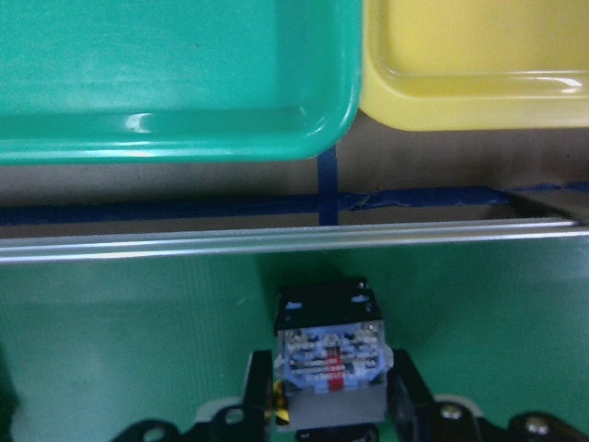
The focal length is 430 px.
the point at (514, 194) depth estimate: 21.2 cm.
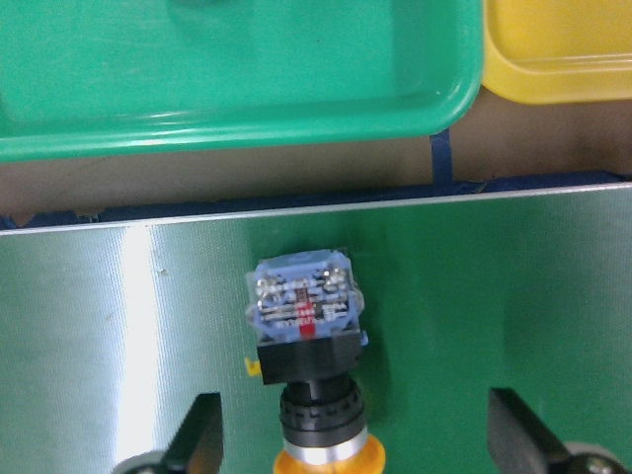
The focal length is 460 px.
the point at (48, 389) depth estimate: 17.9 cm.
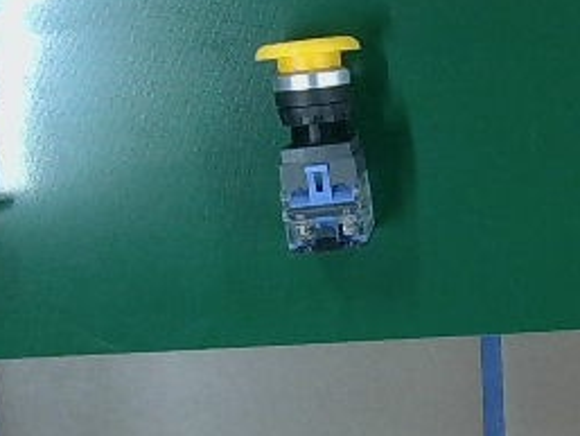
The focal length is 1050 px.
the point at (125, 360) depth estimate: 51.7 cm.
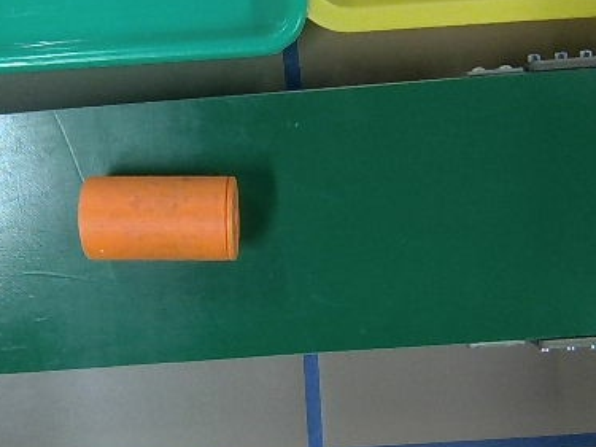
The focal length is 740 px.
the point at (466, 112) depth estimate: 41.6 cm.
